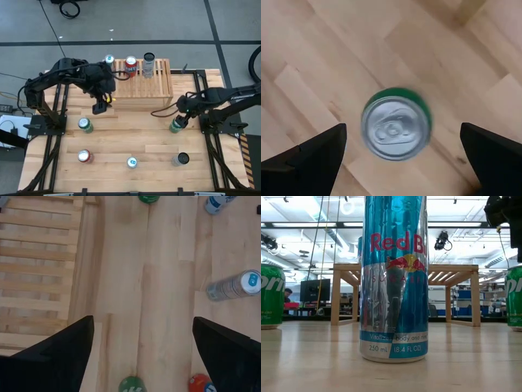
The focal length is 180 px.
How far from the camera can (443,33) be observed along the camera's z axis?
0.796 ft

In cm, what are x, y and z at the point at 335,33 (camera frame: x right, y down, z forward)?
(-8.4, -9.8, 26.7)

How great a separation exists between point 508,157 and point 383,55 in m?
0.215

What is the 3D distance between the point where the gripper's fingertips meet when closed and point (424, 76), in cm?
15.7

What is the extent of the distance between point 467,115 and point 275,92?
0.310 metres

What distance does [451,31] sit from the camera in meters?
0.241

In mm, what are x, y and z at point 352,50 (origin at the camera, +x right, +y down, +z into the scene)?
(-58, -71, 266)

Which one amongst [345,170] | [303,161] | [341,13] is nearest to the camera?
[303,161]

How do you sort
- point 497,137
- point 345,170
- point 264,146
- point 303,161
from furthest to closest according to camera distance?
point 264,146 → point 345,170 → point 497,137 → point 303,161

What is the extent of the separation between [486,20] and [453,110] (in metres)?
0.126

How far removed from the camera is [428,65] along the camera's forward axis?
25.0 centimetres

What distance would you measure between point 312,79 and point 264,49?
0.325 ft

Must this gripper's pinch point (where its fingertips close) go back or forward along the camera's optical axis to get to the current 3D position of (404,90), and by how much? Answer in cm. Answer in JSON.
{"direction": "forward", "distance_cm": 15.0}

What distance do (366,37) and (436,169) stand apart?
22.2 centimetres

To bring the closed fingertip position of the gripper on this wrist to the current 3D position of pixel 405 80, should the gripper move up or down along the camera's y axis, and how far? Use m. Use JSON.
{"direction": "up", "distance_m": 0.045}

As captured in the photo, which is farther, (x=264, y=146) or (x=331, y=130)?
(x=264, y=146)

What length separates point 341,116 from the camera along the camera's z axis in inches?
11.04

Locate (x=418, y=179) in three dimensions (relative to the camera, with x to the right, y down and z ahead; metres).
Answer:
(0.042, 0.127, 0.272)

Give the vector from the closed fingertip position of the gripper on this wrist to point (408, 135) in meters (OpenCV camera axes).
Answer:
(0.007, 0.016, 0.062)

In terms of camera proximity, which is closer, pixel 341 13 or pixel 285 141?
pixel 341 13

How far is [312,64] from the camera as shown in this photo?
27.9 centimetres

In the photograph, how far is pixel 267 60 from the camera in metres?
0.292

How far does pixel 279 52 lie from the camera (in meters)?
0.287

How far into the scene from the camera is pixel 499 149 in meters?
0.074

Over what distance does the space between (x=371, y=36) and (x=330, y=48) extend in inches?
2.65

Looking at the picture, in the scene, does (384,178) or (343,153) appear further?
(384,178)

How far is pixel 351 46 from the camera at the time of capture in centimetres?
26.6
